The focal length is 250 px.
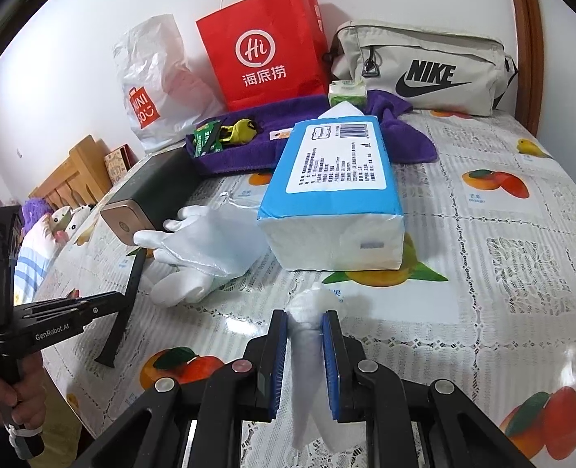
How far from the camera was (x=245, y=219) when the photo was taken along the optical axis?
0.248m

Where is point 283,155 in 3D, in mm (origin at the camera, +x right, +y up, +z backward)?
(-4, 66, -203)

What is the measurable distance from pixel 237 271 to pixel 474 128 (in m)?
0.414

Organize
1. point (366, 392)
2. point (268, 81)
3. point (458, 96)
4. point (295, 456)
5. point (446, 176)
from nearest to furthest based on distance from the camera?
point (366, 392), point (295, 456), point (446, 176), point (458, 96), point (268, 81)

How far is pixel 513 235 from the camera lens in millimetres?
151

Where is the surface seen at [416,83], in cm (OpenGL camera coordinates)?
(21.7, 27.0, -34.3)

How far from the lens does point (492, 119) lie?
1.064 ft

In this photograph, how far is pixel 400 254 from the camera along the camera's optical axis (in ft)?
0.497

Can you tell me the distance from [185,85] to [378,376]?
599mm

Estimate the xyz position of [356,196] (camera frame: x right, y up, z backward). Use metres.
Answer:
(0.040, 0.022, -0.143)

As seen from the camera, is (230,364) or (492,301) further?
(492,301)

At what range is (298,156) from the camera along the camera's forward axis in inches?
7.60

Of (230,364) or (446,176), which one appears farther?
(446,176)

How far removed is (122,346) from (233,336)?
11.7 centimetres

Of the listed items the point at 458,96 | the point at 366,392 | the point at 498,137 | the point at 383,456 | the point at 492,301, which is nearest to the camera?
the point at 383,456

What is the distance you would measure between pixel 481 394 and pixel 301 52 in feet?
1.751

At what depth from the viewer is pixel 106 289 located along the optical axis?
0.235m

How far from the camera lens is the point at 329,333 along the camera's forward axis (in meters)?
0.093

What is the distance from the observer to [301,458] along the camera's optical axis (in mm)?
94

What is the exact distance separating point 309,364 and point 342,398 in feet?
0.158

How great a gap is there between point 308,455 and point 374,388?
0.270 feet

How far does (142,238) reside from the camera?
0.226 metres

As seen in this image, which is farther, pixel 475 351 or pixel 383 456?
pixel 475 351
